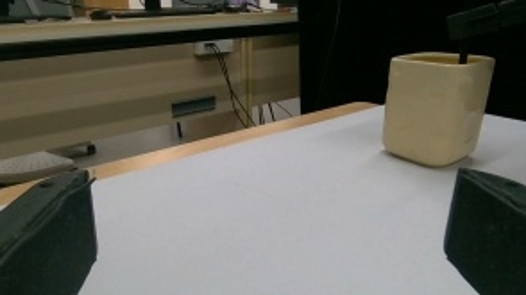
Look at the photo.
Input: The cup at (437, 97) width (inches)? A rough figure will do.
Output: Roughly 4 inches
